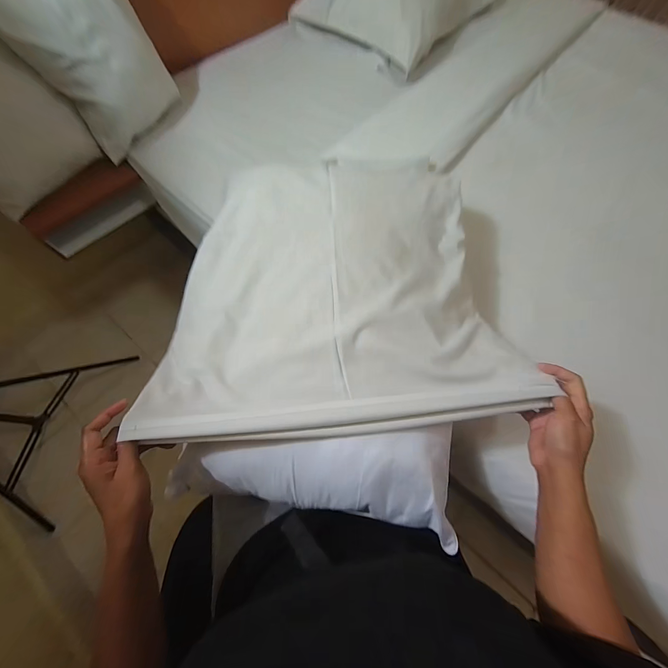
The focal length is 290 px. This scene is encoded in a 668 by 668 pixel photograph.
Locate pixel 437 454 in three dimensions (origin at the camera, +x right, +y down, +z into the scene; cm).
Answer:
(13.8, 16.1, 38.1)

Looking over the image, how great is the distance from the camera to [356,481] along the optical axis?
0.357m

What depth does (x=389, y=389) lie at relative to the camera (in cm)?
37.6

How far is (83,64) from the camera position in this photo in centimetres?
60.0

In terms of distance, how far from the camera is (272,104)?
82.9cm

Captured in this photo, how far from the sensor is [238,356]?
0.396 metres

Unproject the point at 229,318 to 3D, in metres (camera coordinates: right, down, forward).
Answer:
(-0.153, -0.022, 0.418)

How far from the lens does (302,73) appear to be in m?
0.913

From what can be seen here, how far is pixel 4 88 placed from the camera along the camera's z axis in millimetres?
567

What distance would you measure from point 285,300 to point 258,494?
0.278m

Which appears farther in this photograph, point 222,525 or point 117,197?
point 117,197

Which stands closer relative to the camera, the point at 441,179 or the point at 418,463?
the point at 418,463

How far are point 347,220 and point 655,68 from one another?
5.124 feet

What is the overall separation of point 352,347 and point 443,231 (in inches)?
11.00

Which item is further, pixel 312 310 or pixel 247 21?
pixel 247 21

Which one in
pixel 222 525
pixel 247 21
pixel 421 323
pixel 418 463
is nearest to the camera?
pixel 418 463

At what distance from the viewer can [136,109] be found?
713 mm

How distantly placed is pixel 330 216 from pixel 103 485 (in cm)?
44.3

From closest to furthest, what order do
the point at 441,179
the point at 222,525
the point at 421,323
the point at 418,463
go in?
the point at 418,463 → the point at 421,323 → the point at 222,525 → the point at 441,179

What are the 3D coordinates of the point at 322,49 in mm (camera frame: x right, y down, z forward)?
(-37, -964, 969)

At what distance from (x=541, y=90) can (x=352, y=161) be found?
758 millimetres

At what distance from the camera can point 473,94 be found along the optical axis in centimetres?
91.6

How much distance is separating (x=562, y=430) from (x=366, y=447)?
0.226m
